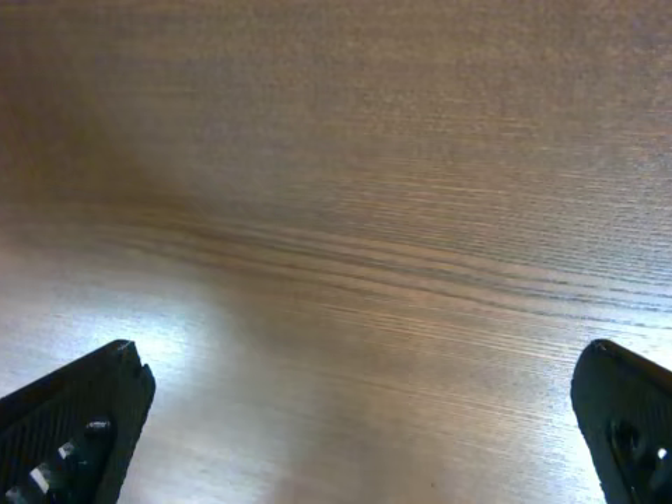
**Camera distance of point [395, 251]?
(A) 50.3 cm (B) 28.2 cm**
B

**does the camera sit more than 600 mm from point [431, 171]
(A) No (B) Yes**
A

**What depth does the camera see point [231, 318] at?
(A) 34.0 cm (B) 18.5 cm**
A

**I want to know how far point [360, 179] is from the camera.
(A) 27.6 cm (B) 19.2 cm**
A

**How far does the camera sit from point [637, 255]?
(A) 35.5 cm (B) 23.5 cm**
B

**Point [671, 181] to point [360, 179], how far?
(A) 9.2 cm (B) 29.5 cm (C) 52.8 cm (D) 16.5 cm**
D

